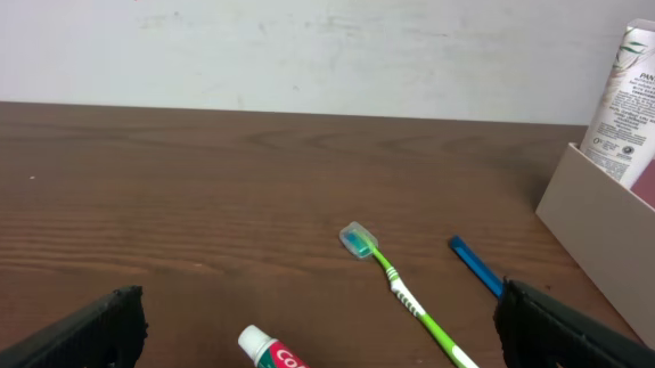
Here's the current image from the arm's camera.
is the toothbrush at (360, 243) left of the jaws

nope

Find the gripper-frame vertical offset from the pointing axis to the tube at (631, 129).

Shift 0.037m down.

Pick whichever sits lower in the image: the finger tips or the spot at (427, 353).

The spot at (427, 353) is lower in the image.

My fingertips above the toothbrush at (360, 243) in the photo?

Nope.

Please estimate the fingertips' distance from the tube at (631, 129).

The gap is 0.371m.

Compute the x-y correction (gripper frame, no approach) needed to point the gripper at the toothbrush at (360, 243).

Move the gripper 0.044m right and 0.140m down.

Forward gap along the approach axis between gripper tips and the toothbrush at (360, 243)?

Roughly 0.211m.

